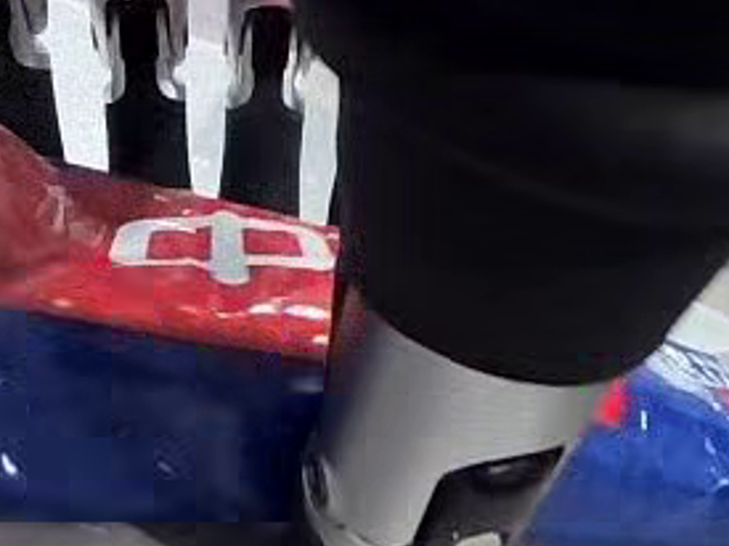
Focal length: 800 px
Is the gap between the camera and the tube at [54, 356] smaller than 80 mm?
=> no
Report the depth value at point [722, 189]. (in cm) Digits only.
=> 6.5
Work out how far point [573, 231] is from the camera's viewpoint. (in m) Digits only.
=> 0.067
